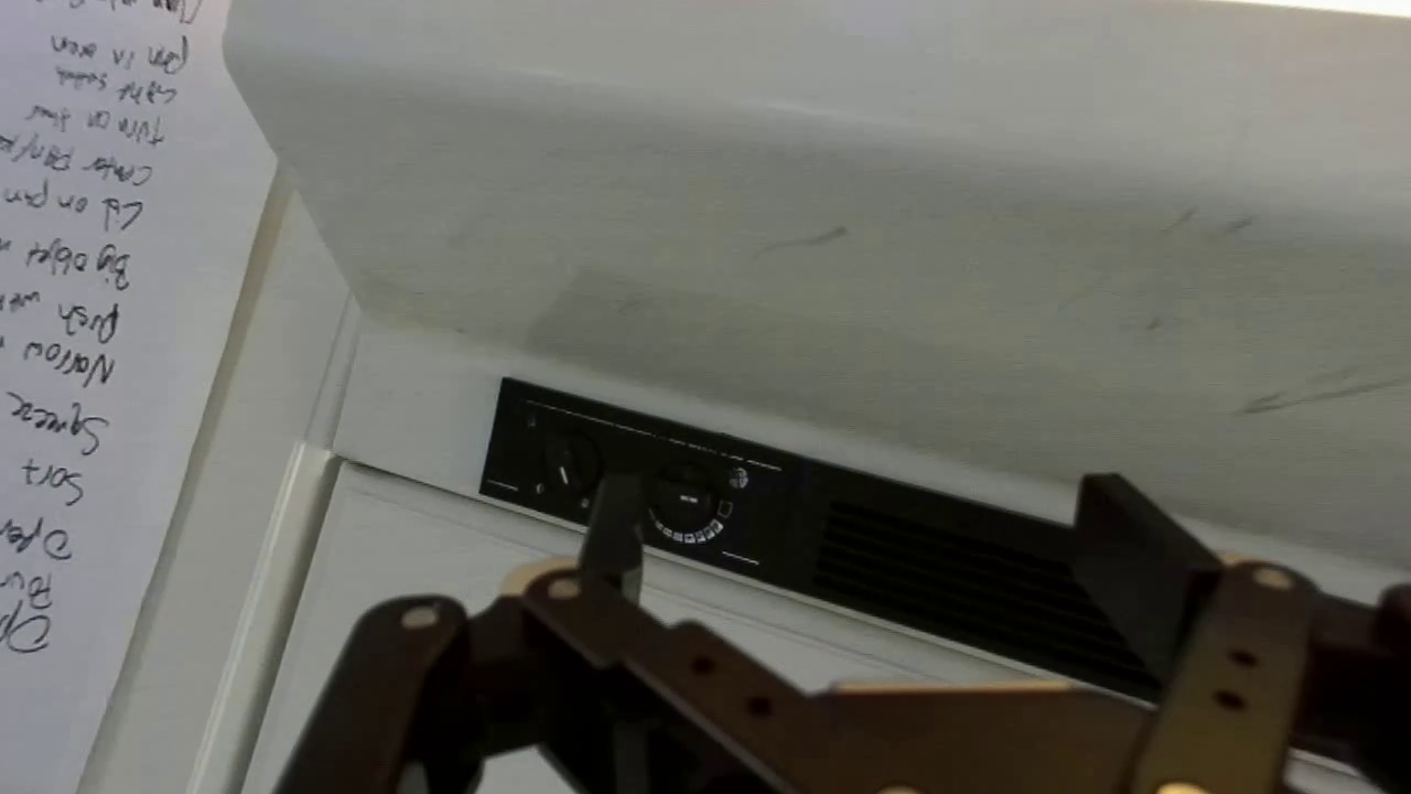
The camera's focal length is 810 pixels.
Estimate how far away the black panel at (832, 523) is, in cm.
30.0
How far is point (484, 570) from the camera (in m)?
0.345
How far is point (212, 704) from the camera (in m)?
0.370
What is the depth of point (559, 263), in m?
0.254
